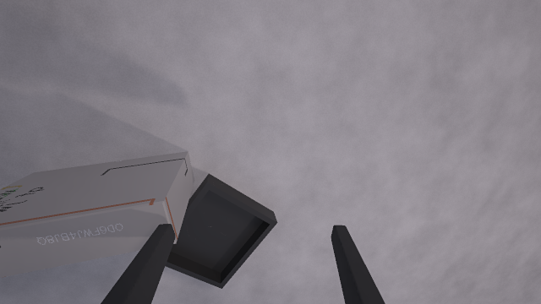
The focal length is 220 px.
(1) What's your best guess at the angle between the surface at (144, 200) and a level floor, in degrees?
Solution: 89
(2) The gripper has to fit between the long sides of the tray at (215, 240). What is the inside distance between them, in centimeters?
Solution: 6.6
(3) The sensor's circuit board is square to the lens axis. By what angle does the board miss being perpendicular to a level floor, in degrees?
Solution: 68
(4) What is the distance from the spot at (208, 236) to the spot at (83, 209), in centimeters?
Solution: 12.0
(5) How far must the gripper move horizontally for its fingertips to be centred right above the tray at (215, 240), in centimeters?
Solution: 7.0
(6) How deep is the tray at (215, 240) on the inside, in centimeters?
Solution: 1.3
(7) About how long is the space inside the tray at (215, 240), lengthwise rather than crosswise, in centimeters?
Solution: 8.0
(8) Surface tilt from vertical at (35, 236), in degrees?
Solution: 90
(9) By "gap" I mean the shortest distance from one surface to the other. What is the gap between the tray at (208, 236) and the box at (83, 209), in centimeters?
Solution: 0.7
